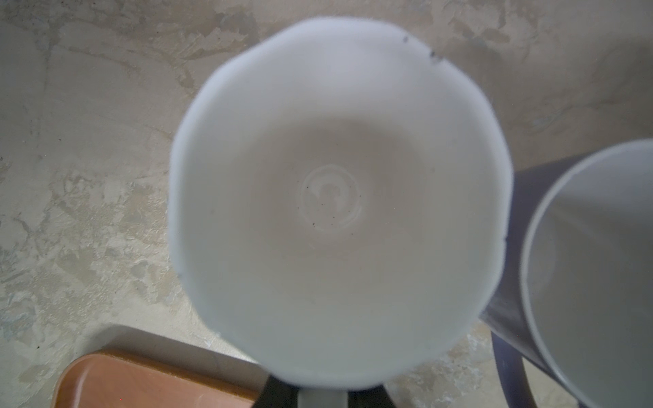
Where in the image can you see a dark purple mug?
(582, 264)

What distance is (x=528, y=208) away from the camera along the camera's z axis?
0.078 meters

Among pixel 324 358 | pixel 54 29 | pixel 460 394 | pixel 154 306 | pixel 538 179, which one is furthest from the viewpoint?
pixel 54 29

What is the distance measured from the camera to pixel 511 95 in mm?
162

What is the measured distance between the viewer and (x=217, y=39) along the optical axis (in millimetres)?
185

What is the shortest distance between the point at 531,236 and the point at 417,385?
0.136 m

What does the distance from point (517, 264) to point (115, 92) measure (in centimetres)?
28.4

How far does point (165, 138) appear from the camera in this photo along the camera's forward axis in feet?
0.606

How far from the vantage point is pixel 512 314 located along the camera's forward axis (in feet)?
0.265

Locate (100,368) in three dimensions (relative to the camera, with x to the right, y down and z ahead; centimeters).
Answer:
(-17.1, 12.0, 17.6)

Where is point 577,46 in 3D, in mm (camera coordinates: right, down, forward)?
(178, -101, 160)

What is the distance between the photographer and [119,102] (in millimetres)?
190

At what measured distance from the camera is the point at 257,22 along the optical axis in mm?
183

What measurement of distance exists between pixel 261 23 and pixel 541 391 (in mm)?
316

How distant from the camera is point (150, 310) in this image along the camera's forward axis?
0.583ft

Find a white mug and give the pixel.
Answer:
(336,197)

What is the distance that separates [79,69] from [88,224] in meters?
0.125

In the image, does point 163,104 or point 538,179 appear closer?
point 538,179

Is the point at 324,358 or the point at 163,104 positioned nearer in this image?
the point at 324,358
